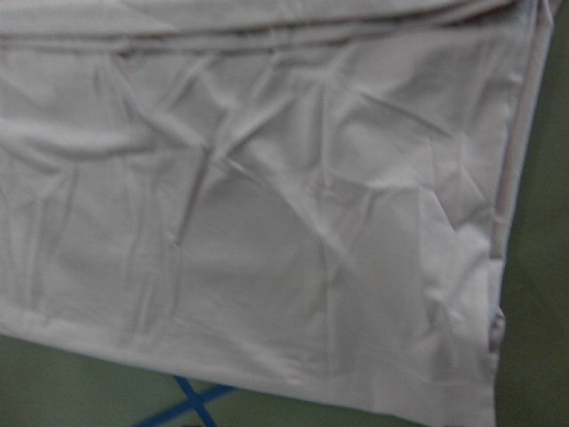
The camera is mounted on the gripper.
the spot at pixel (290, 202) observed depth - 28.1 centimeters
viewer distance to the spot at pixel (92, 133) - 31.2 centimeters
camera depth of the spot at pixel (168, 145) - 29.8 centimeters
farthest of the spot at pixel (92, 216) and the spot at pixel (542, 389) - the spot at pixel (92, 216)
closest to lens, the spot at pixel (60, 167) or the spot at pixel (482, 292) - the spot at pixel (482, 292)
